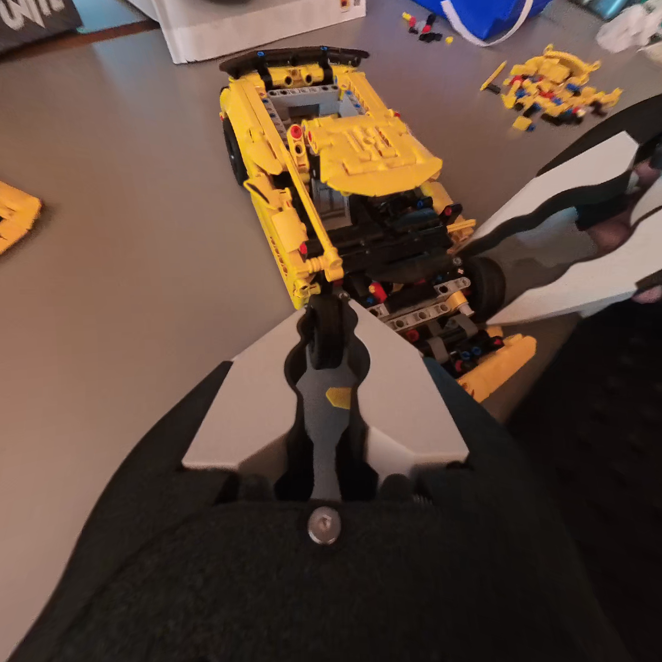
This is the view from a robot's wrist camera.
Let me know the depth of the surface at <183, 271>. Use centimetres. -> 18.9
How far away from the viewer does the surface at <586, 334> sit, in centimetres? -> 19.1
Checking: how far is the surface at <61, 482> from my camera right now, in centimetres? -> 13.6
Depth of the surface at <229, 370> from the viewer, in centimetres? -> 9.0
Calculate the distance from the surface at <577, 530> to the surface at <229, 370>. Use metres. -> 0.179
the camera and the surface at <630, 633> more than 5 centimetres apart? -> yes
